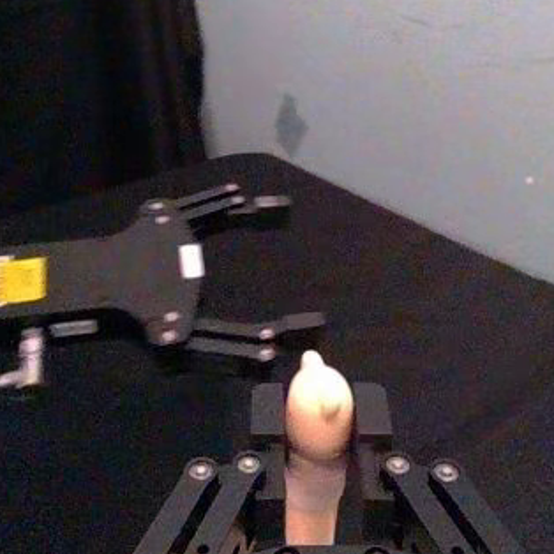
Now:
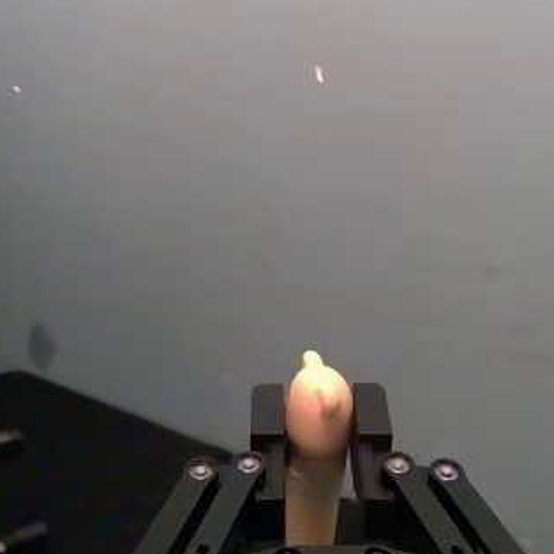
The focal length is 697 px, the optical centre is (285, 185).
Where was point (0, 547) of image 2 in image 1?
[266, 334]
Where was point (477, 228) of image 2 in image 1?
out of view
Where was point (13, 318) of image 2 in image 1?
[260, 93]
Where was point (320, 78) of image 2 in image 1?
out of view
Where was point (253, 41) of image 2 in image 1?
out of view
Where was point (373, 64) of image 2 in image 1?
out of view
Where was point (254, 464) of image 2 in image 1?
on the gripper
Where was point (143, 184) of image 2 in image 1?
out of view
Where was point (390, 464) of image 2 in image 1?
on the gripper
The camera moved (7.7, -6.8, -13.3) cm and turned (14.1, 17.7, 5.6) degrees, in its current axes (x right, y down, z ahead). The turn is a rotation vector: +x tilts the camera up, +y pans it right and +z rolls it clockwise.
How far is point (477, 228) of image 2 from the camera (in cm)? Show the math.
Same point in image 1: out of view, so can't triangulate
Depth by eye ≈ 46.8 cm
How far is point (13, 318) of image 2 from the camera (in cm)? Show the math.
Same point in image 1: (260, 93)
Lens distortion: small
Without the rotation = (260, 93) rotated by (-14.1, -17.7, -5.6) degrees = (33, 280)
Parallax in y = 280 - 318 = -38 px
Pixels from centre = 280 - 185 = 95 px
Depth = (focal length · move down - pixels from centre · move ahead) / parallax = (697 · (-6.8) - 95 · (-13.3)) / (-38) = (-4739.6 - (-1263.5)) / (-38) = -3476.1 / (-38) = 91.5 cm
